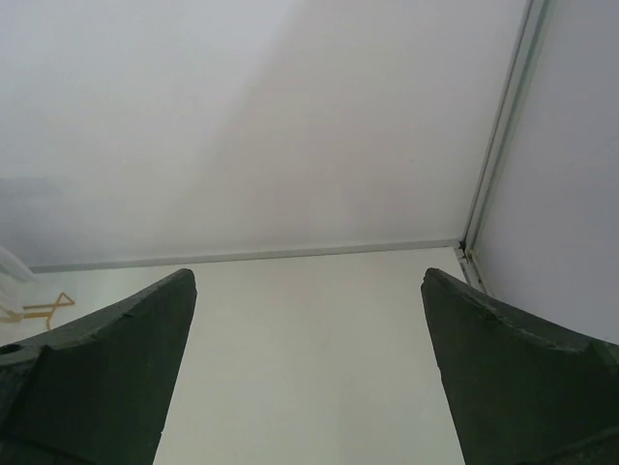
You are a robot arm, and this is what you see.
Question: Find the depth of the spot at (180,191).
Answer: Estimated at 77.6 centimetres.

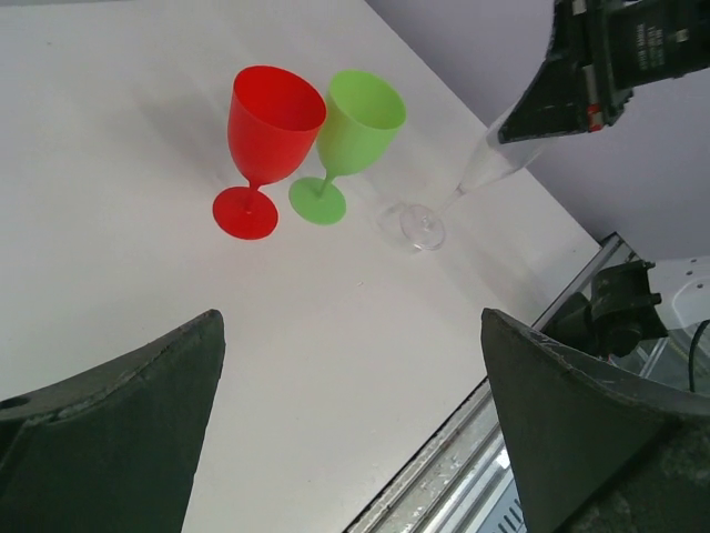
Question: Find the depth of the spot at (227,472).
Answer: Estimated at 36.4 centimetres.

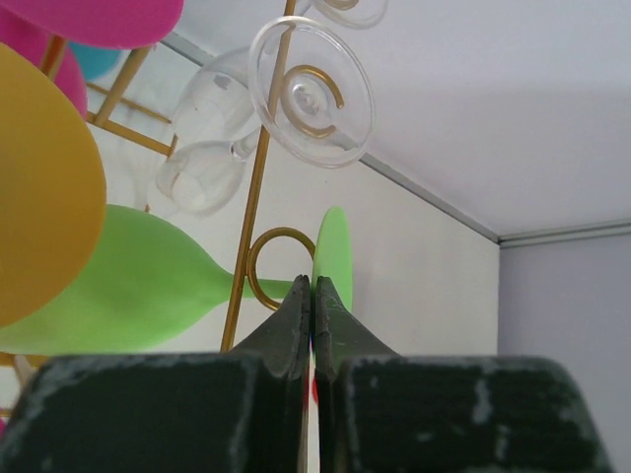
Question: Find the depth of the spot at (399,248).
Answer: Estimated at 73.3 centimetres.

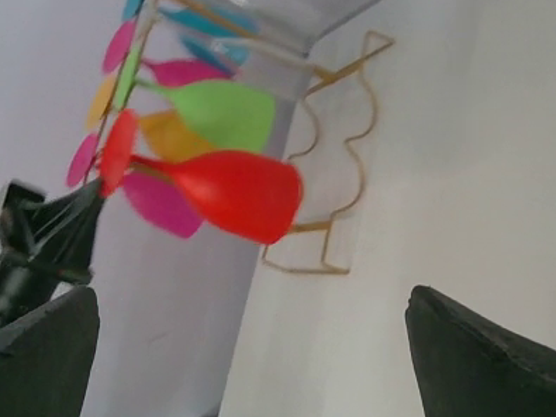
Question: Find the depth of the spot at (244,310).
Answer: Estimated at 100.1 centimetres.

